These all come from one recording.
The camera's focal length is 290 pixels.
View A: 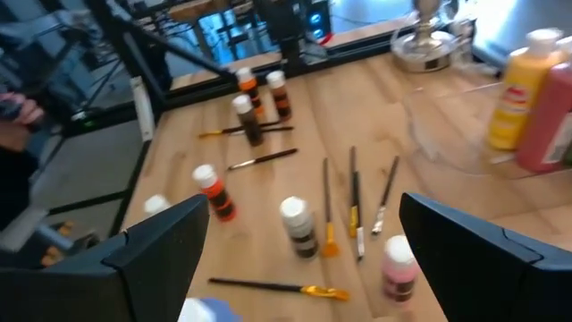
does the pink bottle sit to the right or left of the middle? Right.
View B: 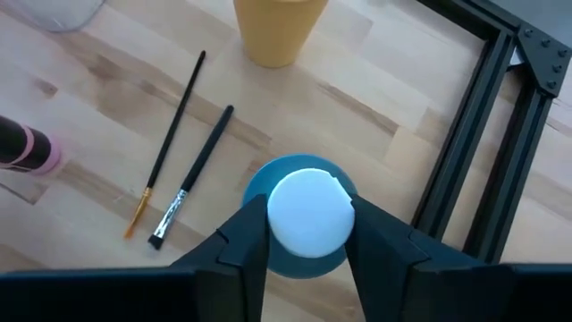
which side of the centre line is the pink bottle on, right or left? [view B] Left.
